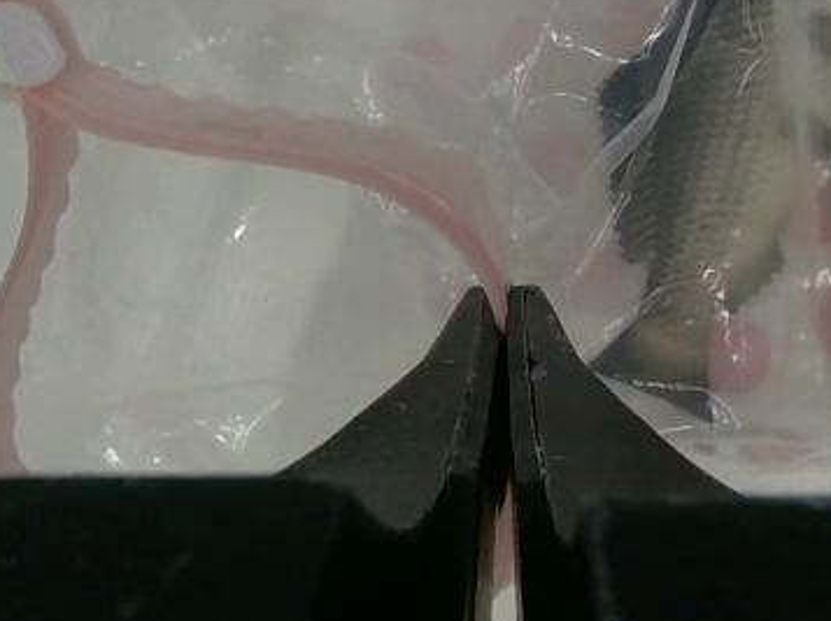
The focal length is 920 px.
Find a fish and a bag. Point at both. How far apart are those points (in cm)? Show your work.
Fish: at (706, 189), depth: about 31.3 cm
Bag: at (718, 80), depth: about 32.0 cm
Gap across the image: about 3.9 cm
Depth gap = 32.0 - 31.3 = 0.7 cm
Total distance = sqrt(gap across the image^2 + depth gap^2) = sqrt(3.9^2 + 0.7^2) = 4.0 cm
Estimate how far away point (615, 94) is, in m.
0.330
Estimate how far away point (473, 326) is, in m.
0.121
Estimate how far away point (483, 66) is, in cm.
34.5
